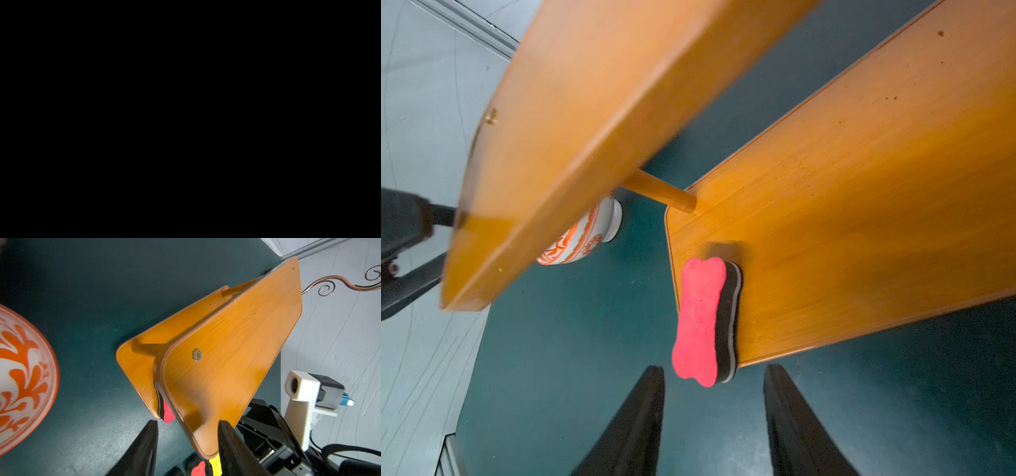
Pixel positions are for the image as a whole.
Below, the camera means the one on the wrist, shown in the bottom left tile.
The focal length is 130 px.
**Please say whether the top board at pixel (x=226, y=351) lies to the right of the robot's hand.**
Yes

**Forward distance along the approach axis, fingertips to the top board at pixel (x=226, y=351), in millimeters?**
35 millimeters

